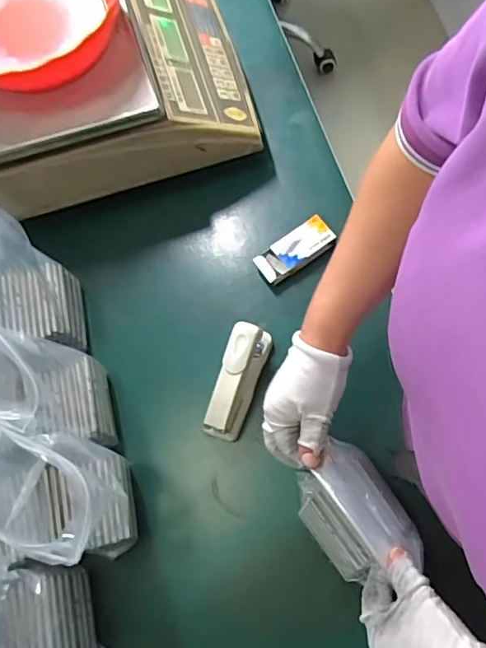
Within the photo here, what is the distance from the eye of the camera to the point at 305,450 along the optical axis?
16.16 inches

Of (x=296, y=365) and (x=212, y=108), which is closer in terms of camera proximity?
(x=296, y=365)

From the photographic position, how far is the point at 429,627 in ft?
1.001

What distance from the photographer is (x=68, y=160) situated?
59.3 cm

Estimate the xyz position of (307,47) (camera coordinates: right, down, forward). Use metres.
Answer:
(0.219, -0.787, 1.585)

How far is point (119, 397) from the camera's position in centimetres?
58.5

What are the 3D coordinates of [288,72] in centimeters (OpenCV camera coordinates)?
(7.2, -31.4, 69.7)

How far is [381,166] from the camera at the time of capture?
380 mm

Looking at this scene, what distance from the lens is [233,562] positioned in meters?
0.501

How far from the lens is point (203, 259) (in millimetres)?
620

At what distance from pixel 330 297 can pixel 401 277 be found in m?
0.128

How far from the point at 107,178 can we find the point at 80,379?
0.232 meters

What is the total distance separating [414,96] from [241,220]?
30.0 centimetres

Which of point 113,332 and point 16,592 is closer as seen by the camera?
point 16,592

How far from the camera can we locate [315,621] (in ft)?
1.550

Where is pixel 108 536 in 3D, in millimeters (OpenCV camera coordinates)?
(-115, 195, 456)

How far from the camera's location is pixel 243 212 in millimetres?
623

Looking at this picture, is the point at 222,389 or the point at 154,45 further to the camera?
the point at 154,45

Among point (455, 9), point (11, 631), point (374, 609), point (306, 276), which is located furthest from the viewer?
point (455, 9)

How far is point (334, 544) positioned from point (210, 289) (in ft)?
1.047

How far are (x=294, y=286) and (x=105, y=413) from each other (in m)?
0.240

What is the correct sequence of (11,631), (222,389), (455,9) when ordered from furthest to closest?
1. (455,9)
2. (222,389)
3. (11,631)

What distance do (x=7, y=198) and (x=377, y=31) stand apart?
1.575 meters
